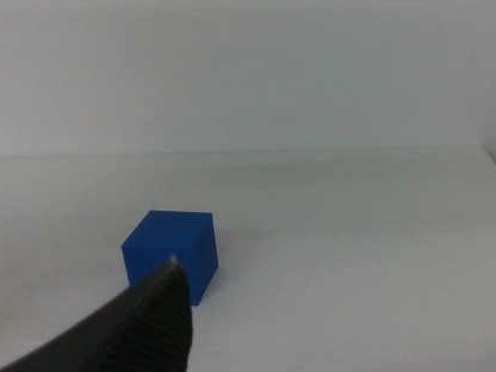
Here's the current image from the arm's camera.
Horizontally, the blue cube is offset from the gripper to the left.
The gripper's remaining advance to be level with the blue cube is 249 mm.
